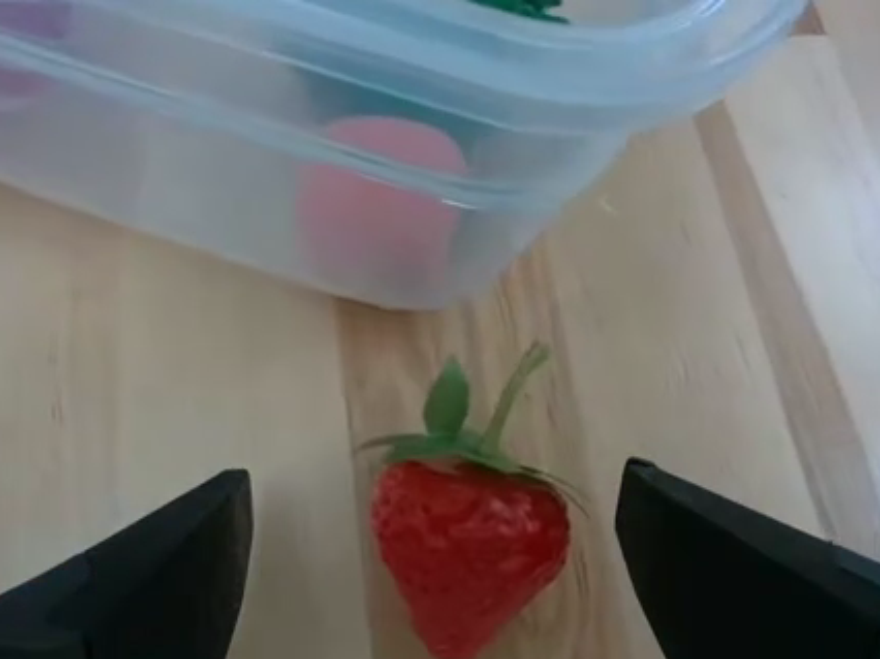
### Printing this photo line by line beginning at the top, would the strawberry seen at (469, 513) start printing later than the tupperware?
yes

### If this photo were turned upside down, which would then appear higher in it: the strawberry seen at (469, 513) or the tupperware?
the strawberry

